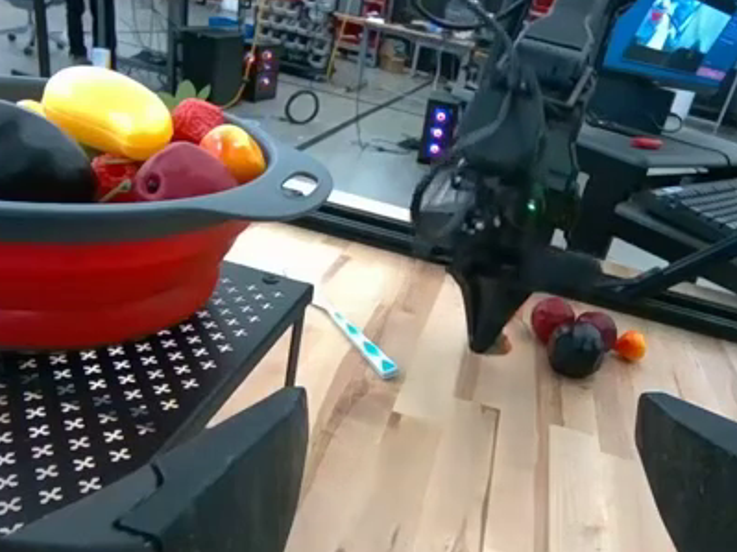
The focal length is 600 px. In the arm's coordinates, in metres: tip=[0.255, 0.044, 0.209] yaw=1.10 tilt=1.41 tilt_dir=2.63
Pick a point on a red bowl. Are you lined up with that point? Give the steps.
Red bowl: at (12, 276)
Spot straight below the gripper: below the picture
Error right in the picture ≈ -0.138 m
Error up in the picture ≈ 0.089 m
Picture right, in the arm's axes = (cos(yaw), sin(yaw)) = (cos(1.10), sin(1.10)) = (0.454, 0.891)
Picture up, in the arm's axes = (-sin(yaw), cos(yaw)) = (-0.891, 0.454)
Move = error right × picture right + error up × picture up = -0.138 × (0.454, 0.891) + 0.089 × (-0.891, 0.454) = (-0.142, -0.083) m
Goal = tip + move = (0.255, 0.044) + (-0.142, -0.083) = (0.113, -0.039) m
Distance to move = √((-0.142)² + (-0.083)²) = 0.164 m
Lined up (within 0.02 m)? 0.164 ≥ 0.02, so no
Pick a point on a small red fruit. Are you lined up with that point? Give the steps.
Small red fruit: at (553, 312)
Spot straight below the gripper: below the picture
Error right in the picture ≈ 0.137 m
Error up in the picture ≈ 0.361 m
Picture right, in the arm's axes = (cos(yaw), sin(yaw)) = (cos(1.10), sin(1.10)) = (0.454, 0.891)
Picture up, in the arm's axes = (-sin(yaw), cos(yaw)) = (-0.891, 0.454)
Move = error right × picture right + error up × picture up = 0.137 × (0.454, 0.891) + 0.361 × (-0.891, 0.454) = (-0.259, 0.286) m
Goal = tip + move = (0.255, 0.044) + (-0.259, 0.286) = (-0.004, 0.330) m
Distance to move = √((-0.259)² + 0.286²) = 0.386 m
Lined up (within 0.02 m)? 0.386 ≥ 0.02, so no
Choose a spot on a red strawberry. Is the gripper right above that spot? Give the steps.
Red strawberry: at (196, 113)
Spot straight below the gripper: below the picture
Error right in the picture ≈ -0.119 m
Error up in the picture ≈ 0.214 m
Picture right, in the arm's axes = (cos(yaw), sin(yaw)) = (cos(1.10), sin(1.10)) = (0.454, 0.891)
Picture up, in the arm's axes = (-sin(yaw), cos(yaw)) = (-0.891, 0.454)
Move = error right × picture right + error up × picture up = -0.119 × (0.454, 0.891) + 0.214 × (-0.891, 0.454) = (-0.245, -0.009) m
Goal = tip + move = (0.255, 0.044) + (-0.245, -0.009) = (0.010, 0.035) m
Distance to move = √((-0.245)² + (-0.009)²) = 0.245 m
Lined up (within 0.02 m)? 0.245 ≥ 0.02, so no
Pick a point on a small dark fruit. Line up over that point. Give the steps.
Small dark fruit: at (577, 340)
Spot straight below the gripper: below the picture
Error right in the picture ≈ 0.147 m
Error up in the picture ≈ 0.315 m
Picture right, in the arm's axes = (cos(yaw), sin(yaw)) = (cos(1.10), sin(1.10)) = (0.454, 0.891)
Picture up, in the arm's axes = (-sin(yaw), cos(yaw)) = (-0.891, 0.454)
Move = error right × picture right + error up × picture up = 0.147 × (0.454, 0.891) + 0.315 × (-0.891, 0.454) = (-0.214, 0.274) m
Goal = tip + move = (0.255, 0.044) + (-0.214, 0.274) = (0.041, 0.318) m
Distance to move = √((-0.214)² + 0.274²) = 0.348 m
Lined up before moving (within 0.02 m)? 0.348 ≥ 0.02, so no
